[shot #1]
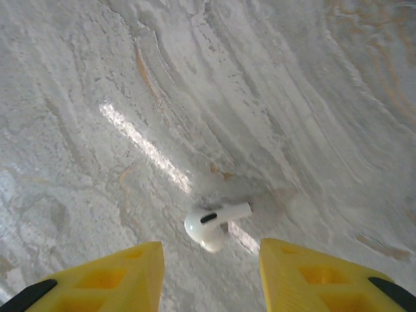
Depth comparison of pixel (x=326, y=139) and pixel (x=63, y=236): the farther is pixel (x=63, y=236).
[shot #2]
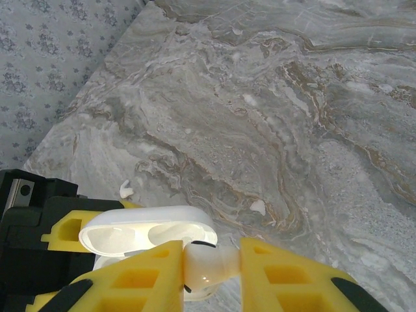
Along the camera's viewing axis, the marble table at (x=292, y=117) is 37 centimetres out.
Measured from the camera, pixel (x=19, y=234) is 12 centimetres away.
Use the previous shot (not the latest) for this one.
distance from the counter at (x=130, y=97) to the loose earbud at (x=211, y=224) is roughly 7 centimetres
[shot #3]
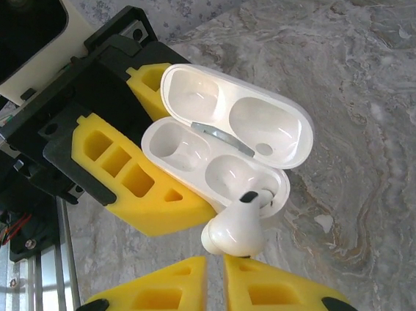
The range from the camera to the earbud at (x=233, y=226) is 8 centimetres.
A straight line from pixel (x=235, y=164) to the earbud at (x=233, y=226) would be 3 centimetres long.
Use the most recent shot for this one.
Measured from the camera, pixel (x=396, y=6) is 50 centimetres away.
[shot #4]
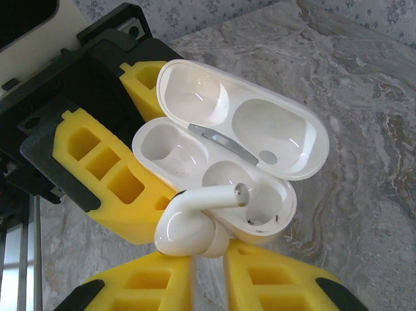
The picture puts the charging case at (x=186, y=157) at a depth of 8 centimetres.
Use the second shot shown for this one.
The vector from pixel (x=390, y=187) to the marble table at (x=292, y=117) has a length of 15 centimetres.
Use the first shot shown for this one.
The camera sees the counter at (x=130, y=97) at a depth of 12 centimetres.
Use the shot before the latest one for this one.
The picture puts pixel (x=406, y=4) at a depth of 50 centimetres.
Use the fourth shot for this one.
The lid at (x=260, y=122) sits 8 centimetres from the camera.
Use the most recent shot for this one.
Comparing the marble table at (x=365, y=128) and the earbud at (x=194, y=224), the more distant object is the marble table.
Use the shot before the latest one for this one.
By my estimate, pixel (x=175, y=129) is 12 centimetres from the camera.
